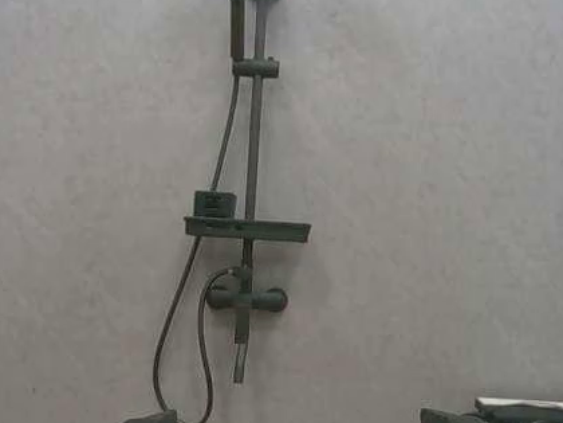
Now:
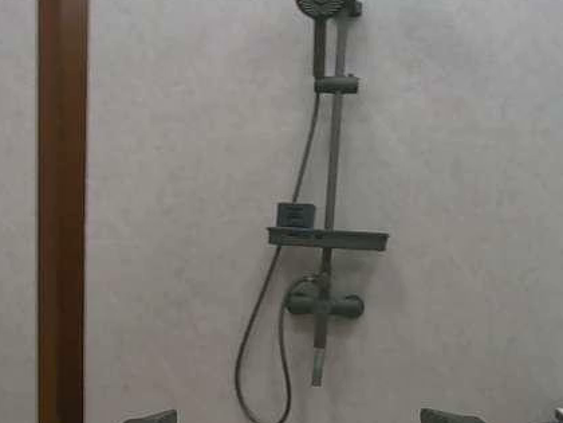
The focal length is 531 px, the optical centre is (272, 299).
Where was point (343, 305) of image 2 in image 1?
[266, 298]
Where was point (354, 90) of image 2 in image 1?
[275, 75]
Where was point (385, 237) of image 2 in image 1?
[307, 227]
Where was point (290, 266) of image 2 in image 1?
[210, 258]
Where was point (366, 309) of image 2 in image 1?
[289, 302]
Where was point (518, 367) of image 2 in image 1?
[439, 358]
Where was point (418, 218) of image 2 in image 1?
[341, 208]
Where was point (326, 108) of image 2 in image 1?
[245, 92]
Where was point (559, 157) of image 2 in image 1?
[477, 149]
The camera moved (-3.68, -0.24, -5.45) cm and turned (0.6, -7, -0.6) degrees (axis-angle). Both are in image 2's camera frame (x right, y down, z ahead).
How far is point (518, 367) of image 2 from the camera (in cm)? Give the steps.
Match in image 1: (439, 358)
Lens distortion: small
With the camera's turn undone = (439, 358) rotated by (-0.6, 7, 0.6) degrees = (513, 369)
Parallax in x = 513 - 518 = -5 px, too small to triangulate
Depth ≈ 128.6 cm
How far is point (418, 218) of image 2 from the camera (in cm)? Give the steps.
Match in image 1: (341, 208)
Lens distortion: small
With the camera's turn undone = (341, 208) rotated by (-0.6, 7, 0.6) degrees = (409, 213)
Parallax in x = 409 - 418 = -9 px, too small to triangulate
Depth ≈ 128.9 cm
